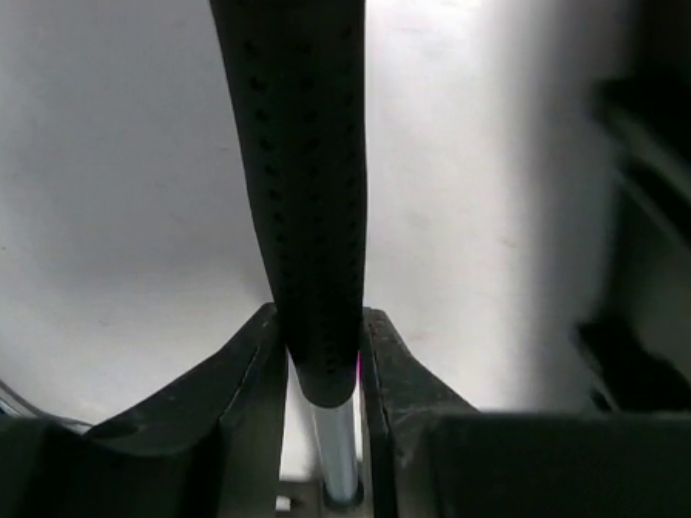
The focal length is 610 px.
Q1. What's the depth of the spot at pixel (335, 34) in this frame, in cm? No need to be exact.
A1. Approx. 8 centimetres.

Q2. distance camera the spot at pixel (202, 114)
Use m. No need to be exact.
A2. Approx. 0.15 metres.

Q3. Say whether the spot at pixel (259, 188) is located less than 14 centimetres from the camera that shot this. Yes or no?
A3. Yes.

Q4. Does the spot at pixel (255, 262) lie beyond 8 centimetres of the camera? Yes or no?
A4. Yes.

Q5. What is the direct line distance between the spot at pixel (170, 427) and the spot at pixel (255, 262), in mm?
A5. Approx. 103 millimetres.

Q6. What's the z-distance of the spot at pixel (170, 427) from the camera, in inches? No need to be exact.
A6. Approx. 3 inches.

